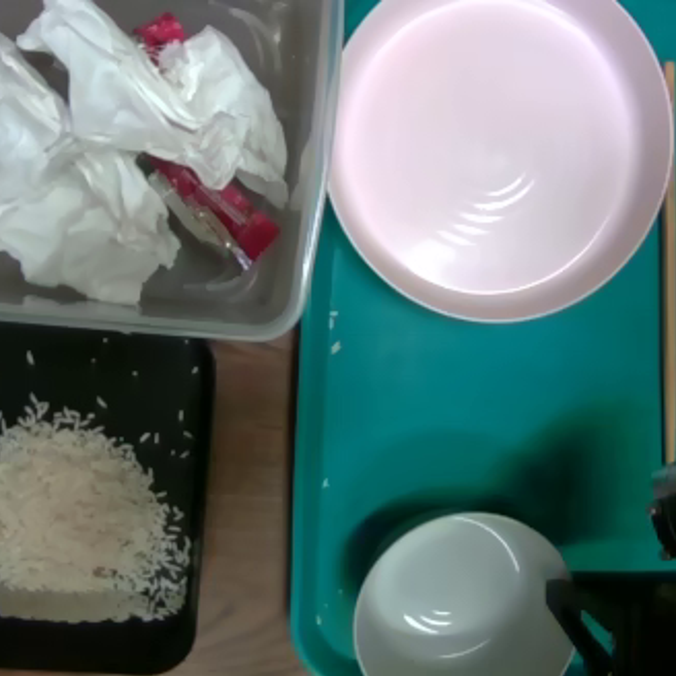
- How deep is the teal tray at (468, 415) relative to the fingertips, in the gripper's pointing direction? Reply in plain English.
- Still 264 mm.
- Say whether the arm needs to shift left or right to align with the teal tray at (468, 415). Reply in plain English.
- right
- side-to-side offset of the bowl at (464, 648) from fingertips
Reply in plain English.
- Maybe 86 mm to the right.
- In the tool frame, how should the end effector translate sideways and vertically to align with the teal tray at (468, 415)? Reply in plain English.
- You'd move 86 mm to the right and 119 mm down.
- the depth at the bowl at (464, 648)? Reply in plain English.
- 390 mm.
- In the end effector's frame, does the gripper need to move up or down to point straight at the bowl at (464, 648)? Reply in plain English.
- In the gripper's own frame, pointing straight at the bowl at (464, 648) requires the gripper to move down.
